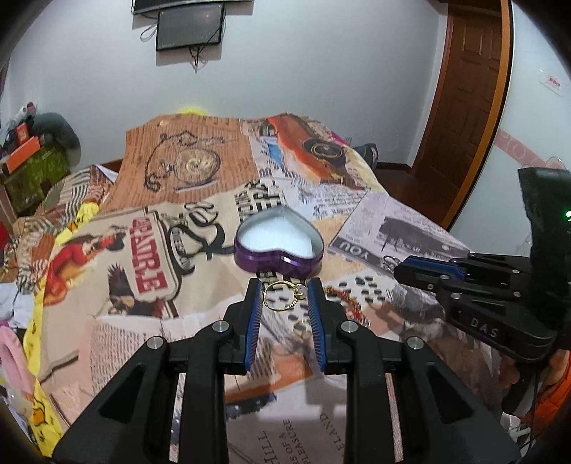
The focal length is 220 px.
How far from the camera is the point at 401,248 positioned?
29.3 cm

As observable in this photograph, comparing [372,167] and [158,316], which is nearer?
[158,316]

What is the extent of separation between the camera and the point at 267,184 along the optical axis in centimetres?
46.4

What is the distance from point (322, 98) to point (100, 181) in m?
1.48

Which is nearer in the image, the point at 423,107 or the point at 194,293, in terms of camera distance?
the point at 194,293

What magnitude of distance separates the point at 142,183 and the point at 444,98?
90.10 inches

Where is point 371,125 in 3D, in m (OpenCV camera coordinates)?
(0.736, -0.905, 1.642)

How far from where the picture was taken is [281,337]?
17.8 centimetres

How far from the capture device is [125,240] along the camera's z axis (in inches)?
9.80

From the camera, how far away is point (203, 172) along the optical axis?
1.721 feet

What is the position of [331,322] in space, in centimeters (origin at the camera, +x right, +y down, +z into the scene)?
(1.8, 3.7, 8.1)

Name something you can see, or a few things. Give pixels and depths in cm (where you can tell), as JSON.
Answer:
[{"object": "heart-shaped box", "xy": [279, 246], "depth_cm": 24.4}, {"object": "shiny gold metal ring", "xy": [284, 297]}, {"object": "matt printed cloth bedspread", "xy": [200, 171], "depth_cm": 52.8}]

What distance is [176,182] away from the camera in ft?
1.60

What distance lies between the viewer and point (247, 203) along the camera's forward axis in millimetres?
328

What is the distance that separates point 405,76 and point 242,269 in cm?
207.5

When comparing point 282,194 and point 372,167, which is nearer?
point 282,194

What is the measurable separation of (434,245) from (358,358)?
0.32 m

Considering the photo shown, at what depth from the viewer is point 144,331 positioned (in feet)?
0.54
